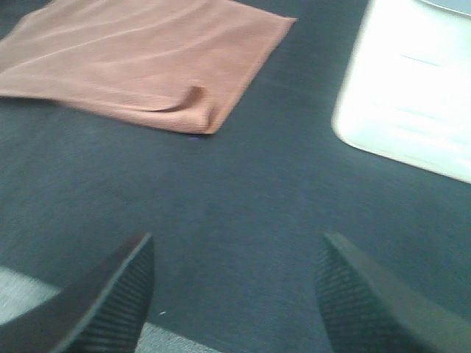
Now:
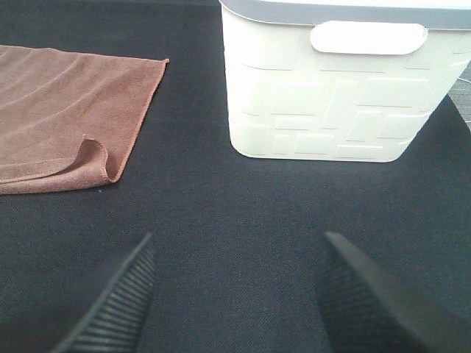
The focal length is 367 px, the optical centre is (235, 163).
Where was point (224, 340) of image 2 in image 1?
[273, 323]
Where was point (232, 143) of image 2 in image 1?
[335, 126]
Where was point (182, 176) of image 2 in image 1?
[274, 146]
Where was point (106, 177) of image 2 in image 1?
[202, 127]
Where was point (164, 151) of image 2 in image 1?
[263, 116]
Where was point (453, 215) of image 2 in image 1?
out of view
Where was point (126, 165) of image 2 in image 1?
[225, 120]
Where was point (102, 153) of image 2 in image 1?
[205, 102]
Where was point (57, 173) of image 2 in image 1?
[159, 110]
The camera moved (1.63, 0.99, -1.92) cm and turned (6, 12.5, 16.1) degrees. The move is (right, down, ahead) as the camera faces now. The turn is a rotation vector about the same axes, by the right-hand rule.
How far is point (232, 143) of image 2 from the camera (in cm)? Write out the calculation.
Same point in image 1: (335, 126)
Lens distortion: small
Without the rotation = (335, 126) rotated by (-6, -12.5, -16.1) degrees = (245, 150)
Shift in x = 245 - 232 = 13 px
Pixels from centre = 245 - 235 = 10 px
Depth = (focal length * move right - pixels from centre * move ahead) / shift = (367 * 1.63 - 10 * (-1.92)) / 13 = (598.21 - (-19.2)) / 13 = 617.41 / 13 = 47.5 cm
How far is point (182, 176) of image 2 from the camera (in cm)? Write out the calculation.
Same point in image 1: (274, 146)
Lens distortion: small
Without the rotation = (274, 146) rotated by (-6, -12.5, -16.1) degrees = (194, 185)
Shift in x = 194 - 182 = 12 px
Pixels from centre = 194 - 235 = -41 px
Depth = (focal length * move right - pixels from centre * move ahead) / shift = (367 * 1.63 - (-41) * (-1.92)) / 12 = (598.21 - 78.72) / 12 = 519.49 / 12 = 43.3 cm
